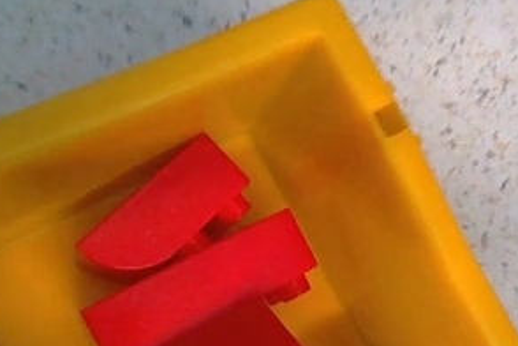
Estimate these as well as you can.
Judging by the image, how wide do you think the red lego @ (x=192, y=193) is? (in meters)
0.020 meters
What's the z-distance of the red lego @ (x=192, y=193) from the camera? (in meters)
0.189 meters
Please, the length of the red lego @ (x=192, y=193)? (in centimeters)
4.4 centimeters
